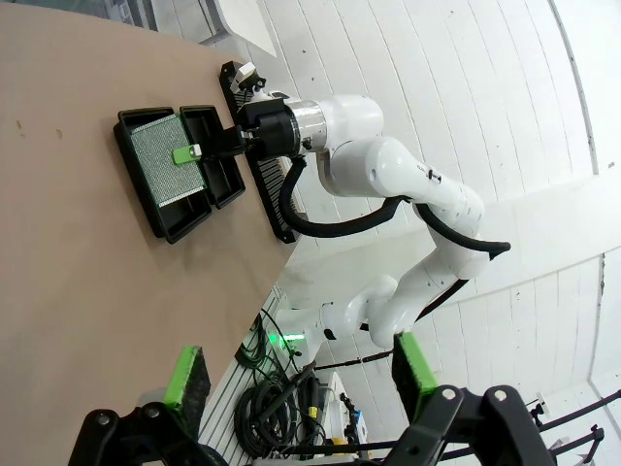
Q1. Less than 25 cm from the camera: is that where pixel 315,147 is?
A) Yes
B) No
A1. B

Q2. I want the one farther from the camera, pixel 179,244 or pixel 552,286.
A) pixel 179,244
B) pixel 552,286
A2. B

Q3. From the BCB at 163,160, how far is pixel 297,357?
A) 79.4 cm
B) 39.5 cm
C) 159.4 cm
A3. A

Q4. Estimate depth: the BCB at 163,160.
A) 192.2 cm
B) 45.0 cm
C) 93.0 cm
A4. B

